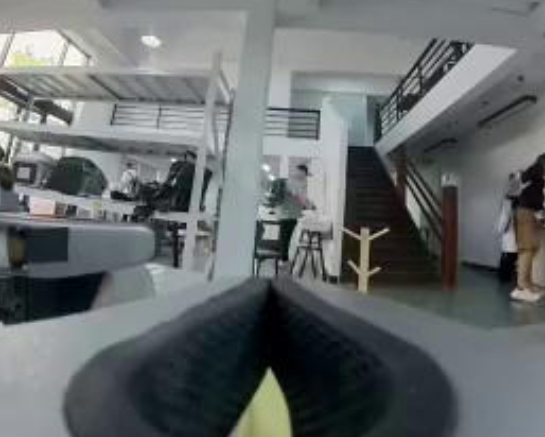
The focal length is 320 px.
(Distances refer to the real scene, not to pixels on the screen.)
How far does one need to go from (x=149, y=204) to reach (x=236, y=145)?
0.845 meters

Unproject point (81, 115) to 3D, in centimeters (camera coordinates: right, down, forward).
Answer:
(-500.3, -240.9, 729.9)

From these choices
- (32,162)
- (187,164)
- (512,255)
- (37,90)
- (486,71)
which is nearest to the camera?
(187,164)

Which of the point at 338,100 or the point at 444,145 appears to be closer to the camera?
the point at 444,145

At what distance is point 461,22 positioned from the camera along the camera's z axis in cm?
225.2

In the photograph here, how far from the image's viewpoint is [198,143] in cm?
183.6

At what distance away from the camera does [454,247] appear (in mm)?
4286

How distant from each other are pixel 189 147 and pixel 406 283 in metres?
3.776

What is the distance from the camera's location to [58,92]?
2.435m

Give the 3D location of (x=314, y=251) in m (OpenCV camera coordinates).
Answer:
(0.616, 0.490, 4.816)

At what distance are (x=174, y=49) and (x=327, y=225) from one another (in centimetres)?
536.2

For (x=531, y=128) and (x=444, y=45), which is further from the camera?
(x=444, y=45)

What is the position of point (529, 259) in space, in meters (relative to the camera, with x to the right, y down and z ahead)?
(2.949, 0.660, 3.286)

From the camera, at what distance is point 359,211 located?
207.29 inches

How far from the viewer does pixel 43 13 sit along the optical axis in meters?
2.587

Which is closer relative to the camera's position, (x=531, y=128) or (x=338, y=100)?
(x=531, y=128)

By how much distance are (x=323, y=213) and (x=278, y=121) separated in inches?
127.68

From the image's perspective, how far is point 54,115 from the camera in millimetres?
6738

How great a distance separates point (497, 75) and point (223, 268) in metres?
3.560

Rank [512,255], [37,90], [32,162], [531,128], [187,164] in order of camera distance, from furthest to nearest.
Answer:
[512,255], [531,128], [37,90], [32,162], [187,164]

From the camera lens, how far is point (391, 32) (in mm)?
2371

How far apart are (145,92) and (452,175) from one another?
19.587ft

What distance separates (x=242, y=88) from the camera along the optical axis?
92.59 inches
